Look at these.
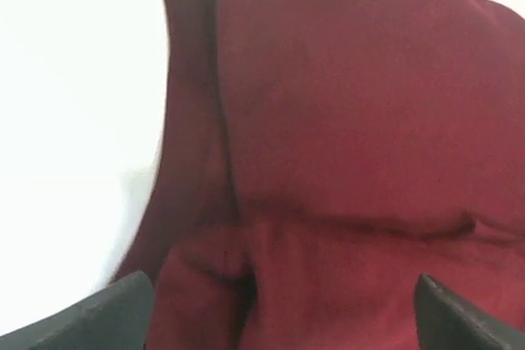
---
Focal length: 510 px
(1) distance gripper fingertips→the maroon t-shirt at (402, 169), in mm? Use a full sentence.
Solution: The distance separating the maroon t-shirt at (402, 169) from the fingertips is 111mm.
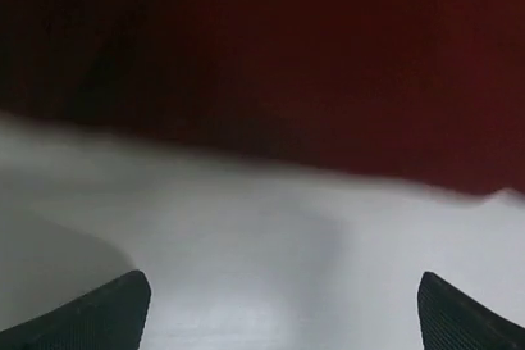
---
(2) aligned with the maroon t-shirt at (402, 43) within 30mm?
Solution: no
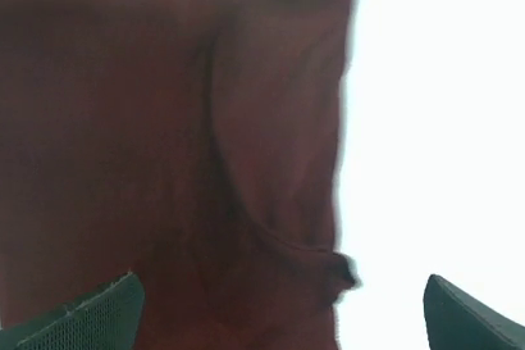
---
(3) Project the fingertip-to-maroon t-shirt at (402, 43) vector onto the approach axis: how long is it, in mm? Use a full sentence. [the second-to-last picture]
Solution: Moving straight along its axis, the tool tip reaches the level of the maroon t-shirt at (402, 43) after 77mm.
